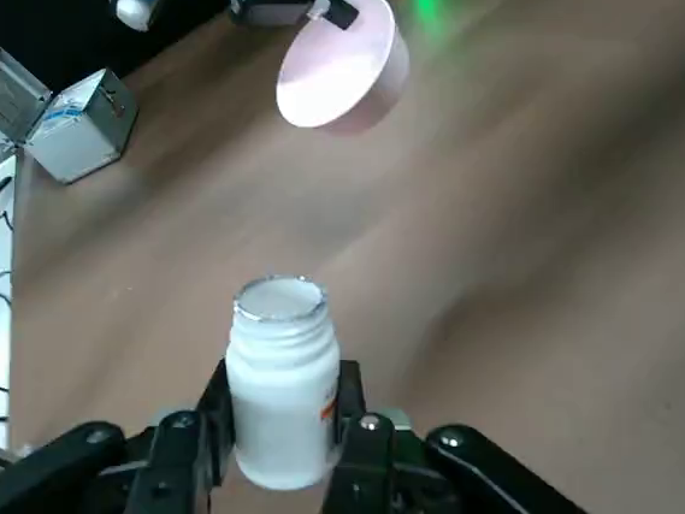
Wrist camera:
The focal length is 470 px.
**Question:** Should a claim that the white vitamin bottle at pixel (282, 358) takes up more space than the pink bowl at pixel (341, 77) be corrected? Answer in JSON.
**Answer:** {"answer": "yes"}

**Question:** Which of the pink bowl at pixel (341, 77) or the white vitamin bottle at pixel (282, 358) would a compact lightbox more easily hold for photographing? Answer in JSON.
**Answer:** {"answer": "the white vitamin bottle"}

